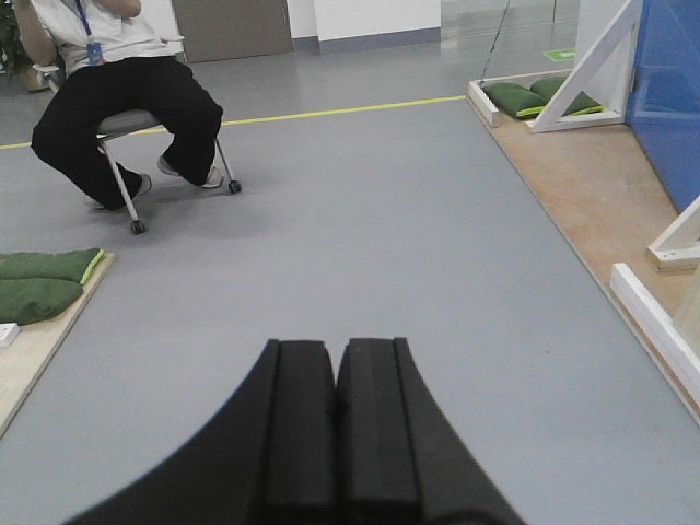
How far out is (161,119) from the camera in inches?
78.94

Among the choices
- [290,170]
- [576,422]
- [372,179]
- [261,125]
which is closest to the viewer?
[576,422]

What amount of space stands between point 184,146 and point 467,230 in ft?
3.647

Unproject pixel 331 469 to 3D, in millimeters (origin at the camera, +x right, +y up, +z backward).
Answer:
(-1, -40, -94)

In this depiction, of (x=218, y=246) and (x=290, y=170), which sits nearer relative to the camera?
(x=218, y=246)

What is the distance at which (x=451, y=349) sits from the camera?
1368 millimetres

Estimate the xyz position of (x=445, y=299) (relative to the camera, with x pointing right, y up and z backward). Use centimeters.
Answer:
(31.0, -17.3, -154.3)

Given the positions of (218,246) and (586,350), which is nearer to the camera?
(586,350)

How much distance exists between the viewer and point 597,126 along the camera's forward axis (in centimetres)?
242.6

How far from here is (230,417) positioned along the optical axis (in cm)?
10.6

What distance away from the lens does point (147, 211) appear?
227.2 cm

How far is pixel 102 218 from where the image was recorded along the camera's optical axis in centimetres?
226.8

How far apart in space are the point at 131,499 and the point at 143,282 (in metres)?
1.831

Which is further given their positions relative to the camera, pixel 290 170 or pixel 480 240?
pixel 290 170

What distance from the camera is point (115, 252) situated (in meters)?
2.009

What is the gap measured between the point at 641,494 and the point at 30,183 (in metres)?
2.789

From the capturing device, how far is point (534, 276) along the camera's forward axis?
5.206 feet

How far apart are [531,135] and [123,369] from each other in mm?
1916

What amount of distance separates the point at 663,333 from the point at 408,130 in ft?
5.615

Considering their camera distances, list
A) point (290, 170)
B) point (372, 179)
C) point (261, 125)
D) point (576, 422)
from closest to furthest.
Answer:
point (576, 422), point (372, 179), point (290, 170), point (261, 125)

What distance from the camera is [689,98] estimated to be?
67.70 inches

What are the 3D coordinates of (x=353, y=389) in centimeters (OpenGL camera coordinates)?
(0.4, -3.1, -11.2)

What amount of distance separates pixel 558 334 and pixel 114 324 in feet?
4.089
